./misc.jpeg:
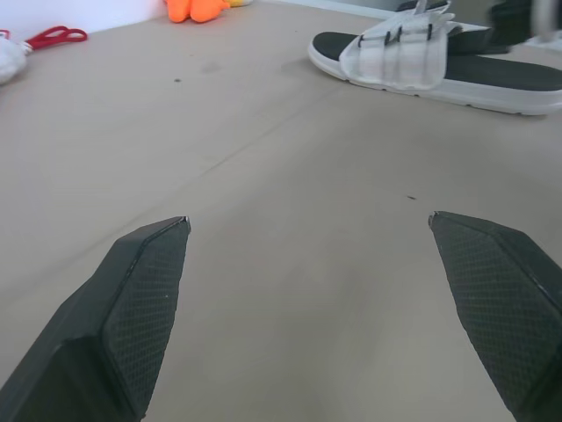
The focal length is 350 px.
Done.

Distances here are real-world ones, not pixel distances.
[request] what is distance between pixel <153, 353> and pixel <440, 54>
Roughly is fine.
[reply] ~13 in.
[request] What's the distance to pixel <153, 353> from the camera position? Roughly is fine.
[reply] ~3 in.
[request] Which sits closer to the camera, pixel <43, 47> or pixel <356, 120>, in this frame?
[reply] Pixel <356, 120>.
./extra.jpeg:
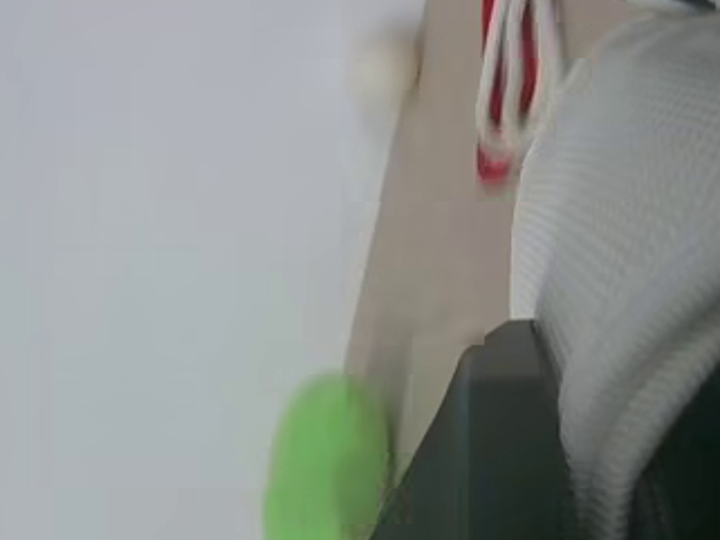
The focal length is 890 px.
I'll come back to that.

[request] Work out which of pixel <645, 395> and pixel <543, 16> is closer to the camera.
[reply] Pixel <645, 395>.
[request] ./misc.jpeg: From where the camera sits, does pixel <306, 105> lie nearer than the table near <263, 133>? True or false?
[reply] False.
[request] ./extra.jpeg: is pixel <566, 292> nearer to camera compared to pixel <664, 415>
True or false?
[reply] False.
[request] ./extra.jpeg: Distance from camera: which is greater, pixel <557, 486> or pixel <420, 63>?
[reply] Pixel <420, 63>.
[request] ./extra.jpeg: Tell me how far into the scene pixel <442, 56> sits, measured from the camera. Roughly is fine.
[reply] ~20 in.
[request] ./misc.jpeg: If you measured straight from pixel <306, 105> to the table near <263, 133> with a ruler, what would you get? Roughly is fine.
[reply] ~3 in.
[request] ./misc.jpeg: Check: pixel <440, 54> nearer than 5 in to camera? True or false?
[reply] False.
